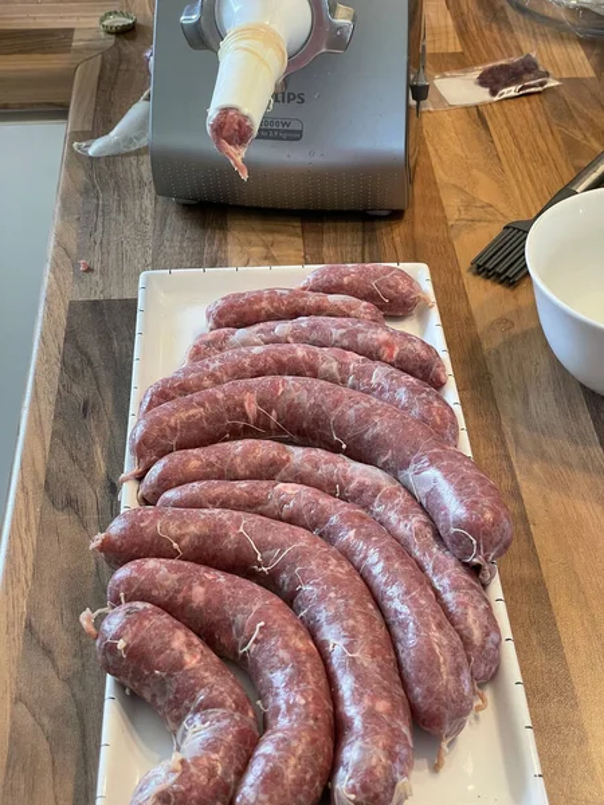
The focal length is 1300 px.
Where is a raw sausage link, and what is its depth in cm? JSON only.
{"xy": [348, 434], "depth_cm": 62.0}
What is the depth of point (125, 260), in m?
0.79
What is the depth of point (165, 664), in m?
0.54
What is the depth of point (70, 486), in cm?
66.4
